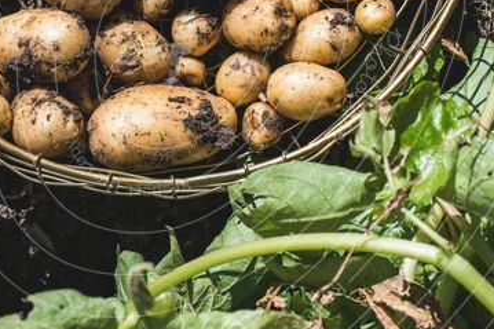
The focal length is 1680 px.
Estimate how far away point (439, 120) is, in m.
1.021
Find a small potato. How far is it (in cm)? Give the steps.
Position in the image: (160, 128)
Edge pixels: (88, 135), (235, 120)
Size in pixels = √((235 - 88)² + (135 - 120)²) = 148 px
Real size ≈ 9.5 cm
Depth = focal length · real size / size in pixels = 1680 · 9.5 / 148 = 107.8 cm
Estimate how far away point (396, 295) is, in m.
0.997
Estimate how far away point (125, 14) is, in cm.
112.5
